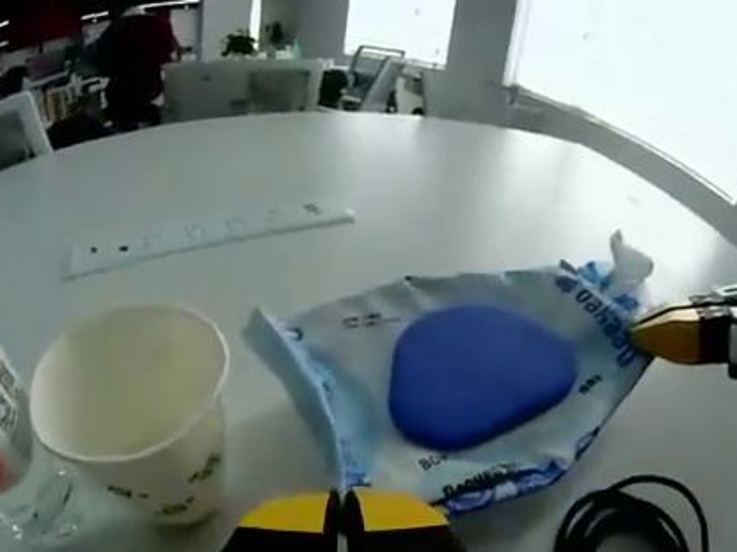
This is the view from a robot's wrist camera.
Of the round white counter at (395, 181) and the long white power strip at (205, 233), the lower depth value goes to the long white power strip.
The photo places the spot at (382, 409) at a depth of 5.8 in.
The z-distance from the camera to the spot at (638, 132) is 67.5 in.
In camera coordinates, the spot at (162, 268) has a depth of 11.0 in.
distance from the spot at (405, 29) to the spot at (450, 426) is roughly 153.0 in
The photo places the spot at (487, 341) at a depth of 7.0 in.
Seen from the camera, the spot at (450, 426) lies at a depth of 5.5 in.
